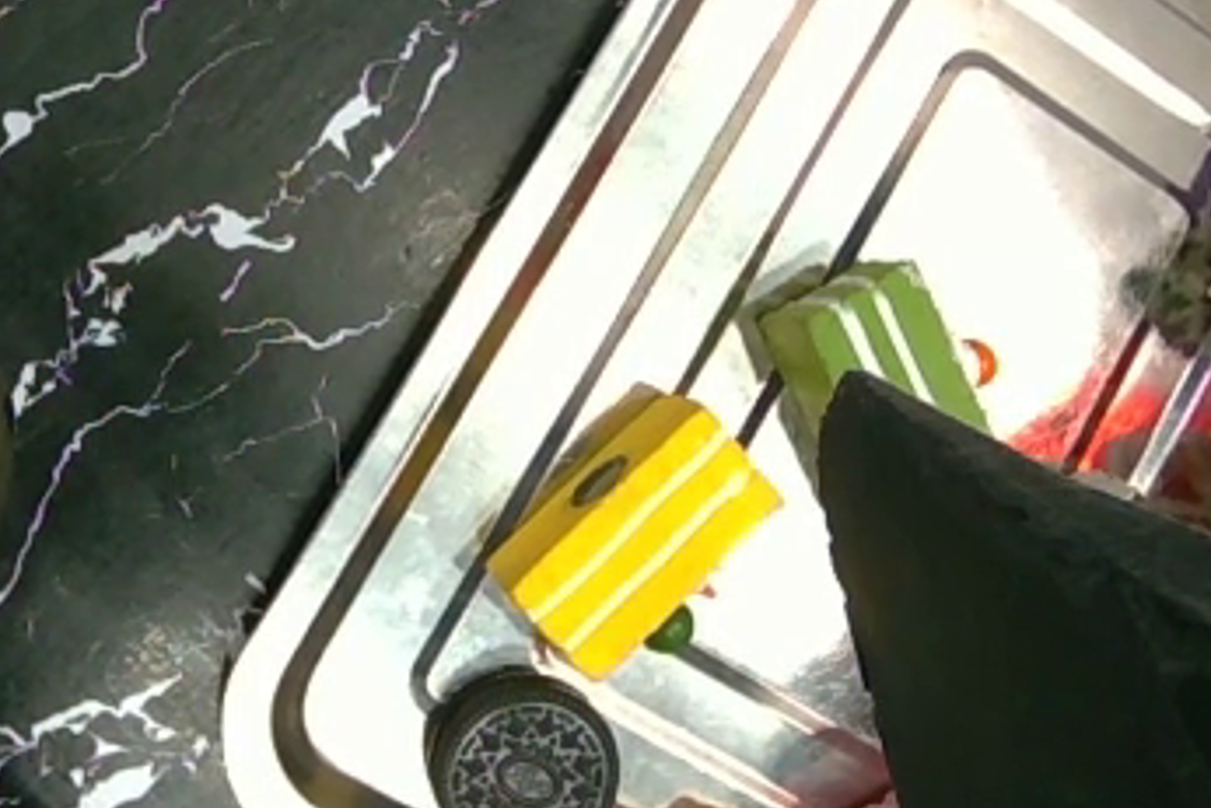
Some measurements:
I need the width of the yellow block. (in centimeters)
4.5
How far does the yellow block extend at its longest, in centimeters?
6.6
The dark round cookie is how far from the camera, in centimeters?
33.1
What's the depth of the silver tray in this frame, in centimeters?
33.9
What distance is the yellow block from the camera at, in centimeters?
32.1
